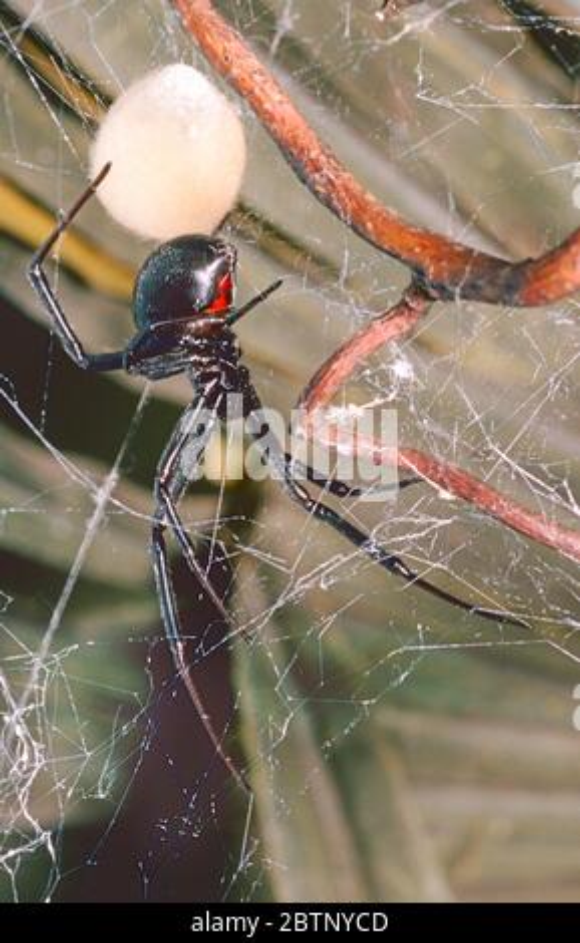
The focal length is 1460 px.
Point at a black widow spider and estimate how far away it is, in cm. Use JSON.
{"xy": [215, 370], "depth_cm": 9.5}
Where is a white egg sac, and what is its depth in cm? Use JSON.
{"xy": [169, 155], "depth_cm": 8.7}
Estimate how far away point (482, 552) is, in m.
0.10
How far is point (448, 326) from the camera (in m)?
0.10
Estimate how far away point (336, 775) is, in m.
0.10
